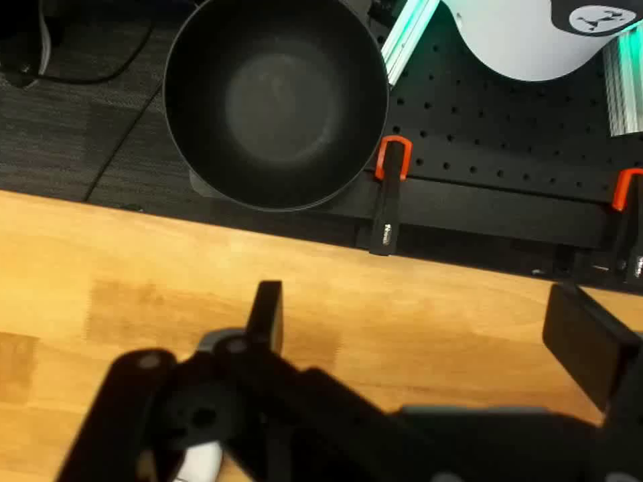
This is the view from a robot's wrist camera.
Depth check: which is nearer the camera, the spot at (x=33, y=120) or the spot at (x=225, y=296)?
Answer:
the spot at (x=225, y=296)
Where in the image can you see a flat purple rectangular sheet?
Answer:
I can't answer that: there isn't a flat purple rectangular sheet in the photo.
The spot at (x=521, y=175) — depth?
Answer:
51.6 cm
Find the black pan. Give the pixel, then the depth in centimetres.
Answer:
(x=277, y=101), 49.2 cm
